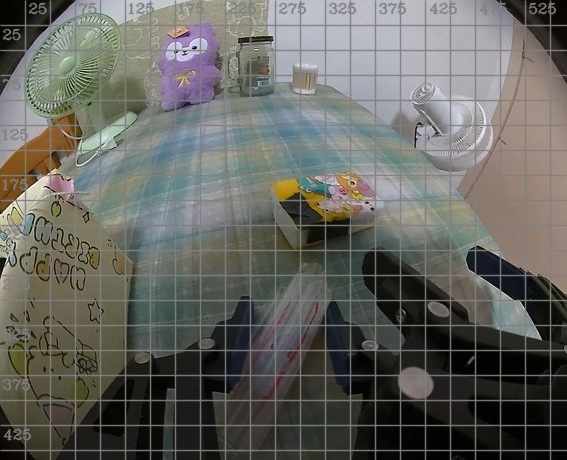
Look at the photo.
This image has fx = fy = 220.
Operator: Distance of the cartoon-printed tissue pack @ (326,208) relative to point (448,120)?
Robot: 60.0 cm
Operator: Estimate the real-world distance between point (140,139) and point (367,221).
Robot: 36.5 cm
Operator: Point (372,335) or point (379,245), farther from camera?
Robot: Point (379,245)
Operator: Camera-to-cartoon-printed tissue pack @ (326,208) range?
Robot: 14.2 cm
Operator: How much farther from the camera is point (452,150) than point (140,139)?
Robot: 16.1 cm
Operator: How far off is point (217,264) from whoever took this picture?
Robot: 14.4 cm
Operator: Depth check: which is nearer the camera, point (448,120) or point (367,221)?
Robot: Point (367,221)
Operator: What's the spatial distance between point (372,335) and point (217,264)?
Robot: 11.1 cm
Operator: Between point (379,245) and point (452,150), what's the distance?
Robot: 55.7 cm
